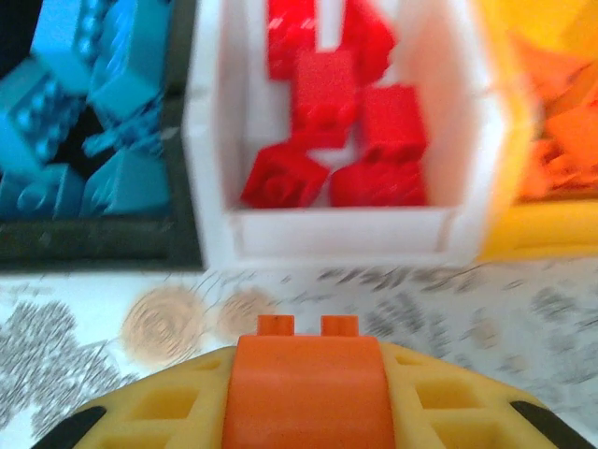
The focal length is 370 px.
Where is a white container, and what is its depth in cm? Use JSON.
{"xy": [346, 235], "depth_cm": 15.4}
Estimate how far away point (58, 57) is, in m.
0.176
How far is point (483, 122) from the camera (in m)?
0.137
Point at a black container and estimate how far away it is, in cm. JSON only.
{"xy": [92, 238], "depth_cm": 15.3}
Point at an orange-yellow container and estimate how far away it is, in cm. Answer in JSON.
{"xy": [551, 238], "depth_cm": 15.5}
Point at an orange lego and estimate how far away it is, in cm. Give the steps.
Location: (307, 388)
Endpoints: (230, 382), (387, 382)
Size in pixels = 387 - 230 = 157 px
Real size ≈ 3.2 cm
Distance from the camera = focal length × real size / size in pixels = 370 × 3.2 / 157 = 7.5 cm
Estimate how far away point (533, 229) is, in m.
0.155
